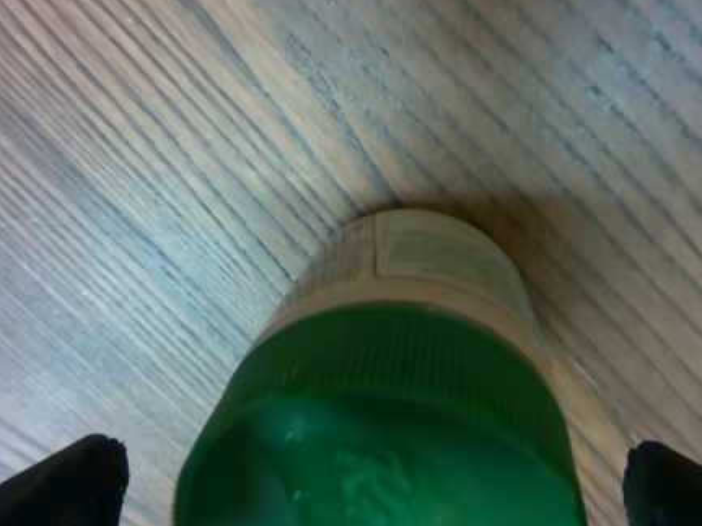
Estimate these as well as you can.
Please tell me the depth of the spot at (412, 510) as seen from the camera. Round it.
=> 7 cm
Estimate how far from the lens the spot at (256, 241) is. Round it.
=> 16 cm
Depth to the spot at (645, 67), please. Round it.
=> 12 cm
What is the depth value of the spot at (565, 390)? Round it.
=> 16 cm
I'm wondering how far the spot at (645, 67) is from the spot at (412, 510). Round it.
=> 11 cm
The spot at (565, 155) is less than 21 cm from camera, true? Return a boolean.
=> True
